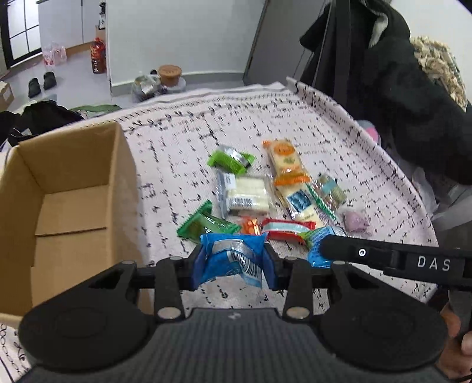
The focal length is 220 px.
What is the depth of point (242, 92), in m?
0.450
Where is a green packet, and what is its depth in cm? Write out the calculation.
Location: (227, 157)
Endpoints: (212, 153), (249, 166)
Apparent span = √((249 - 212)² + (166 - 153)²) = 39 px
True span ≈ 5.7 cm
Depth = focal length · true span / apparent span = 220 · 5.7 / 39 = 32.2 cm
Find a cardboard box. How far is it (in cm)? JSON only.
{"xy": [69, 190], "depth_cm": 24.4}
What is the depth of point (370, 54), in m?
0.358
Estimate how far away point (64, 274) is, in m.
0.183
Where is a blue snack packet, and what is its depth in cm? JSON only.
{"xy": [232, 254], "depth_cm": 12.8}
